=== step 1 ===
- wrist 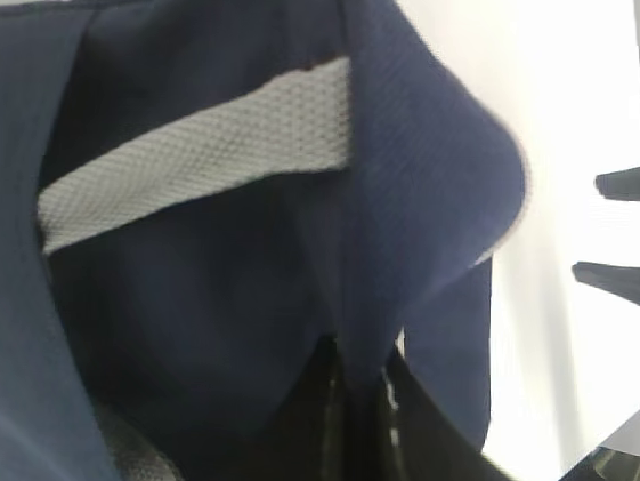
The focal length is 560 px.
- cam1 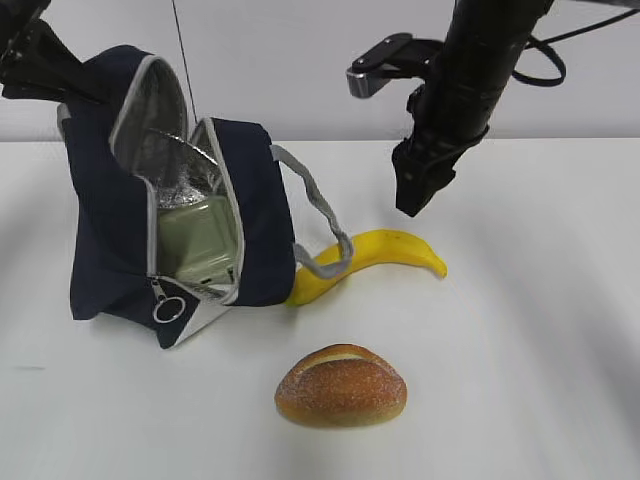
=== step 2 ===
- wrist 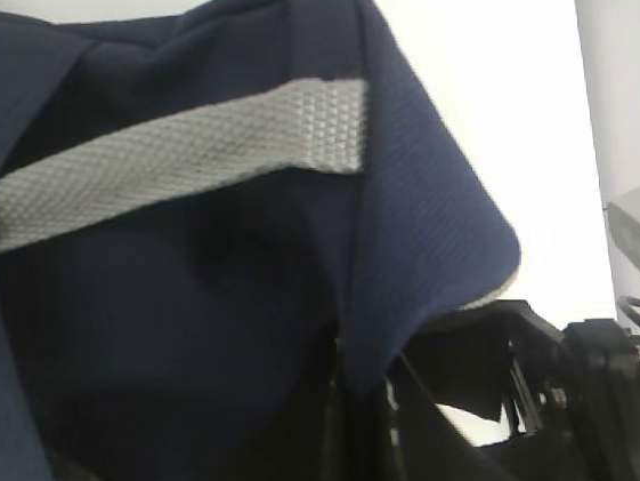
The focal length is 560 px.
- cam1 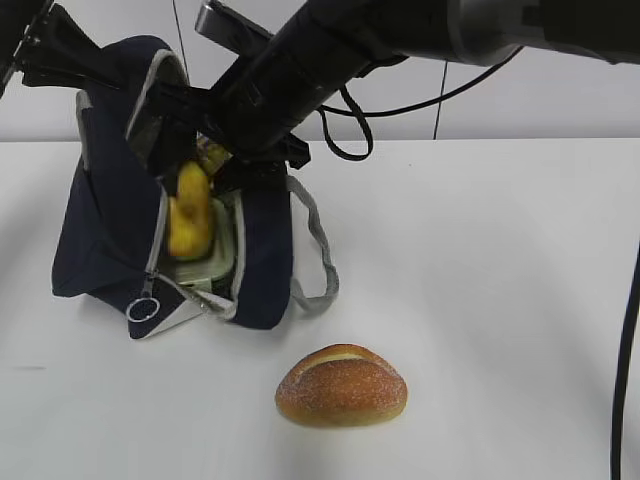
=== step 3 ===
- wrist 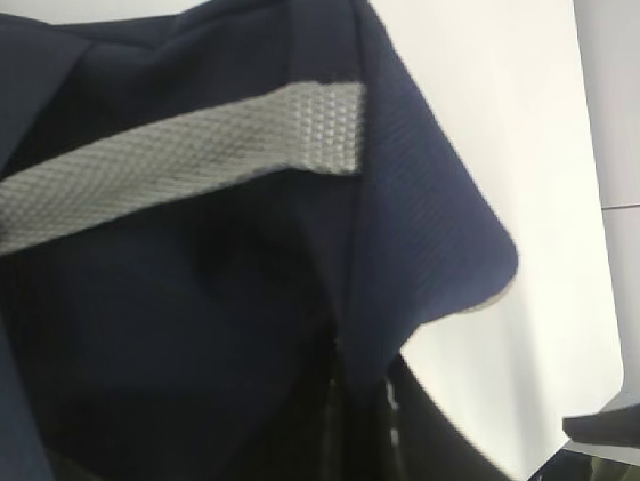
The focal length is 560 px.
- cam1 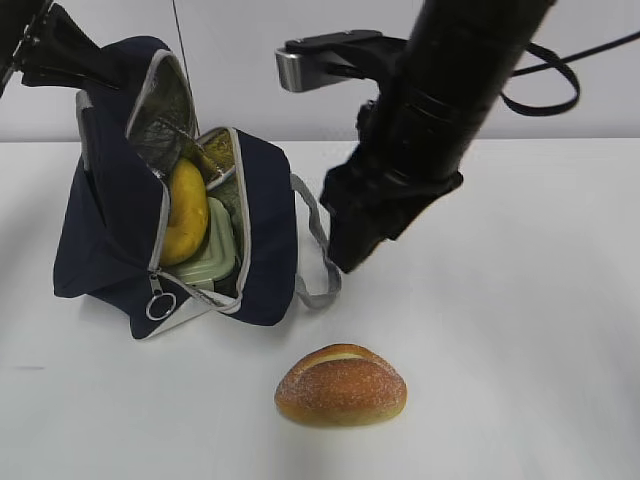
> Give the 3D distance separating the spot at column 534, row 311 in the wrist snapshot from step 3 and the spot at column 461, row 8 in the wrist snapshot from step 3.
323mm
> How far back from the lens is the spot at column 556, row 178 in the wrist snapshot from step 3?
652mm
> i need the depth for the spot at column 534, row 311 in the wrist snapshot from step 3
608mm
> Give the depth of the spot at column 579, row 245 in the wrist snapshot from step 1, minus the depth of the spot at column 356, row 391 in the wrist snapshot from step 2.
499mm
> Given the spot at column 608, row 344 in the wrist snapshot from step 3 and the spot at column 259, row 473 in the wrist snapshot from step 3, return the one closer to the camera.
the spot at column 259, row 473 in the wrist snapshot from step 3
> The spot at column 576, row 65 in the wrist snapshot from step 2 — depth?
697mm
